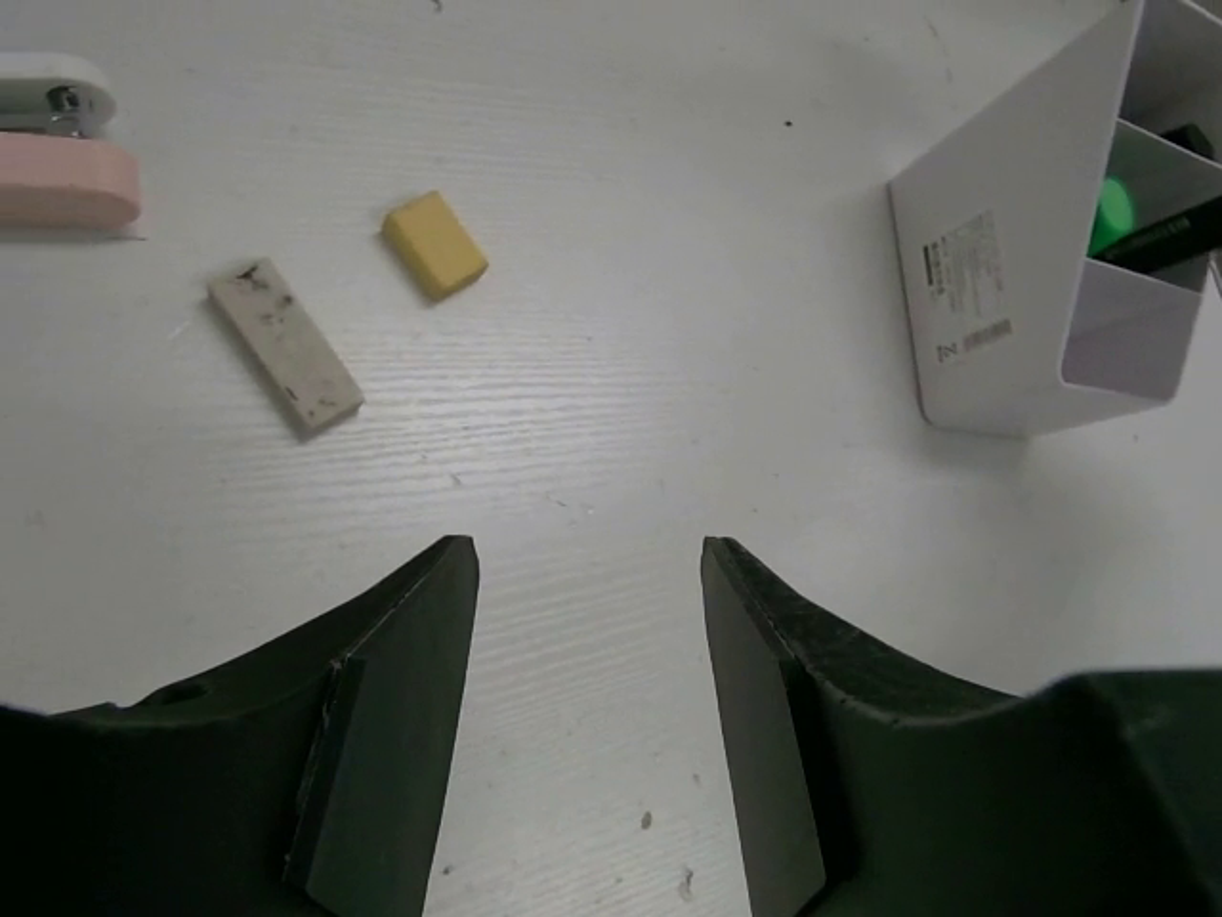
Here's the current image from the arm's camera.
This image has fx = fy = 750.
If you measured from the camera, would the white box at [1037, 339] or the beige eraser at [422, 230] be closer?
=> beige eraser
